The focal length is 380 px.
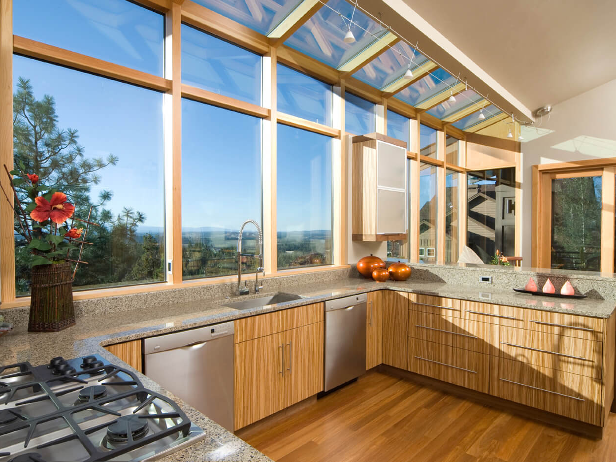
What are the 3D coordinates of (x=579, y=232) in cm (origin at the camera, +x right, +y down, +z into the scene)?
(398, 2, 567)

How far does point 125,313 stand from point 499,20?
368cm

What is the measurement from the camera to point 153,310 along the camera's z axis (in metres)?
2.44

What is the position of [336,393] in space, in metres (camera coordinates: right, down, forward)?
(0.23, 1.33, 3.15)

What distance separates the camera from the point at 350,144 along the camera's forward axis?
4130 mm

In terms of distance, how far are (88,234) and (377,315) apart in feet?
7.99

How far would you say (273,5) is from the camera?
9.93 feet

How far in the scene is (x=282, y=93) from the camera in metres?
3.62

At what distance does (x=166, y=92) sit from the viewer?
9.13 feet

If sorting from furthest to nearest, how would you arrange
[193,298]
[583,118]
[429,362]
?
[583,118], [429,362], [193,298]

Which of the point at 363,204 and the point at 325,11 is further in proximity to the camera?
the point at 363,204

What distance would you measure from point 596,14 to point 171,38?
3634 millimetres

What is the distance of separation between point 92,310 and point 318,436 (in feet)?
5.33

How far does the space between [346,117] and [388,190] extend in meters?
0.94

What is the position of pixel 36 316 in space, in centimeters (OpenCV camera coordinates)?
(-134, 42, 187)

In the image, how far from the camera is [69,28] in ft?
7.61

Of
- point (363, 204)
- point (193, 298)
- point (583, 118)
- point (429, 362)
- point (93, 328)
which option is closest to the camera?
point (93, 328)

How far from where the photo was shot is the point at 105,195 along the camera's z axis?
246 cm

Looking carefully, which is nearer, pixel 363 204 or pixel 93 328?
pixel 93 328

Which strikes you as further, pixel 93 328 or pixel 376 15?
pixel 376 15

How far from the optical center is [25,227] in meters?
1.93

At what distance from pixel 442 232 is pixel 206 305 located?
14.4 ft

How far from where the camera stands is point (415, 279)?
4020 millimetres
